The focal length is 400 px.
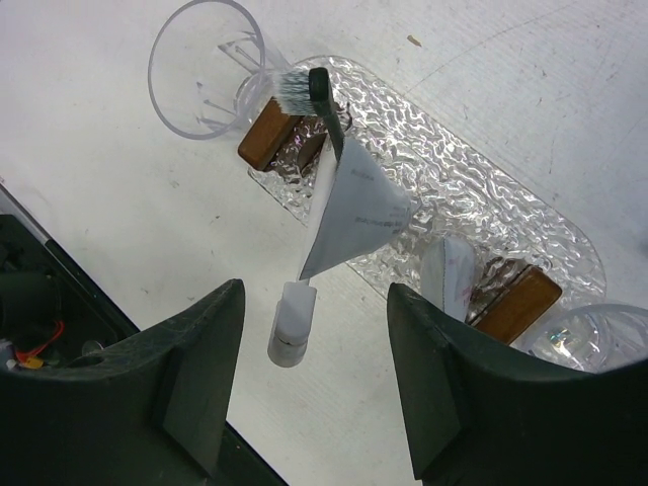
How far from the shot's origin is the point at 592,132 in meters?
0.253

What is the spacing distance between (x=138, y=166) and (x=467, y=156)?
0.289 m

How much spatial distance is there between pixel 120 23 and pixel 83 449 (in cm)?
41.7

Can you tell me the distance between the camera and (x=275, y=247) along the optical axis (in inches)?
13.04

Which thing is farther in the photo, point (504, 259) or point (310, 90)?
point (504, 259)

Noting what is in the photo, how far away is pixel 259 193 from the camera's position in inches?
13.09

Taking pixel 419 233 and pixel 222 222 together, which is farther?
pixel 222 222

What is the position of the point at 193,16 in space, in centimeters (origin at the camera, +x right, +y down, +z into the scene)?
(-7.9, -13.8, 24.3)

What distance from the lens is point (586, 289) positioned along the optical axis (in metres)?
0.260

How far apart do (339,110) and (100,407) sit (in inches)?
11.03

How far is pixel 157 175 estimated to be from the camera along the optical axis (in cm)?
36.5

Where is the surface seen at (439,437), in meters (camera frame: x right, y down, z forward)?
(0.025, 0.042, 0.085)

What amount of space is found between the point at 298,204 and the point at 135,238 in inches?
6.74

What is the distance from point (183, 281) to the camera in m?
0.364

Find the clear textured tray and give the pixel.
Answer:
(476,203)

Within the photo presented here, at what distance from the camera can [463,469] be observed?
0.247 ft

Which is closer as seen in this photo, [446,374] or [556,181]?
[446,374]

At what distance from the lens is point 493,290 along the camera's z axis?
210mm
